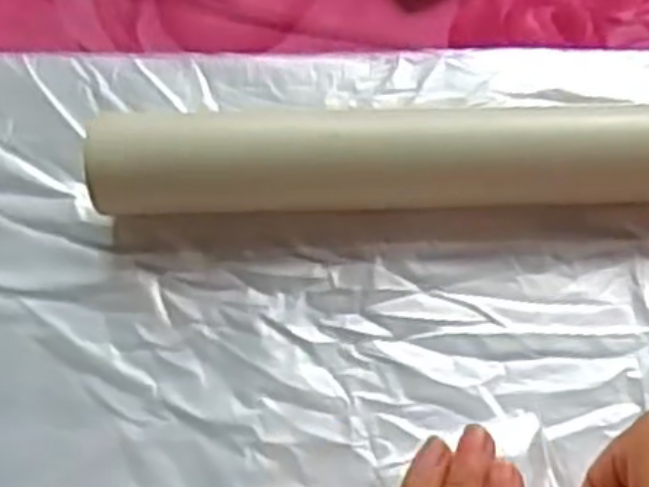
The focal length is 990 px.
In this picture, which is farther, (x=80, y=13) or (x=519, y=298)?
(x=80, y=13)

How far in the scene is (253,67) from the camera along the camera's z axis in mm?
433

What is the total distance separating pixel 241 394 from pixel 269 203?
7.4 cm

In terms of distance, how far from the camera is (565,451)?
1.175ft

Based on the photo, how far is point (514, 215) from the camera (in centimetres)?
39.3

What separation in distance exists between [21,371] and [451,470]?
0.555 feet

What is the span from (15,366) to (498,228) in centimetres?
19.1

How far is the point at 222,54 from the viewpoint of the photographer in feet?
1.438

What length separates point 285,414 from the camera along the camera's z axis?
0.376m

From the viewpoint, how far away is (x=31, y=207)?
16.54 inches

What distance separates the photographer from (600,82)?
0.413 metres

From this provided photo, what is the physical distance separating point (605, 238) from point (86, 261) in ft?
0.681

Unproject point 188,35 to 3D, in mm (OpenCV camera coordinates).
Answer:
(-58, -90, 443)

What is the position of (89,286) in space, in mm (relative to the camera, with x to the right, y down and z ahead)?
(-91, 17, 406)

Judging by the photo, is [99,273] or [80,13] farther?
[80,13]

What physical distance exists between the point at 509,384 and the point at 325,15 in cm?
18.3

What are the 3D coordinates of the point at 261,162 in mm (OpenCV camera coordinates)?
(-23, -31, 389)

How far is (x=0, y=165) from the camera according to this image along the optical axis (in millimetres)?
427

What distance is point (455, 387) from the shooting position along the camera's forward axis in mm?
372

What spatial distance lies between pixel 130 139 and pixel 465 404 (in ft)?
0.524
